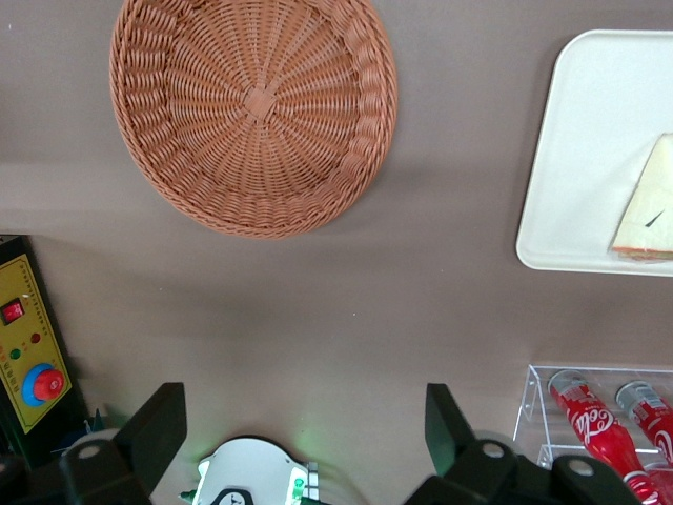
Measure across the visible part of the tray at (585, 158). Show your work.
Actual size ~ 27.5 cm
Edge pixels: (594, 31), (594, 271)
Size in the image = 271 - 31 = 240 px
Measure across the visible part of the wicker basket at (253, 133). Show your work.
Actual size ~ 29.2 cm
Edge pixels: (116, 118), (395, 118)
Size in the image = 395 - 116 = 279 px
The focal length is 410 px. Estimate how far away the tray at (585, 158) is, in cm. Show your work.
Depth = focal length * actual size / size in the image = 410 * 27.5 / 240 = 47.0 cm
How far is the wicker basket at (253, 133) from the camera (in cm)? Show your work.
Depth = focal length * actual size / size in the image = 410 * 29.2 / 279 = 42.9 cm
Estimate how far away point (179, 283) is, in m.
0.569
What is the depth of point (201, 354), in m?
0.616
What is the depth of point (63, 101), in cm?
47.9
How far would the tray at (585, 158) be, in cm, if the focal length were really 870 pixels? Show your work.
Depth = focal length * actual size / size in the image = 870 * 27.5 / 240 = 99.7 cm
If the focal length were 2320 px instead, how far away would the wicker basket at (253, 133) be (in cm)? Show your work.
Depth = focal length * actual size / size in the image = 2320 * 29.2 / 279 = 242.8 cm
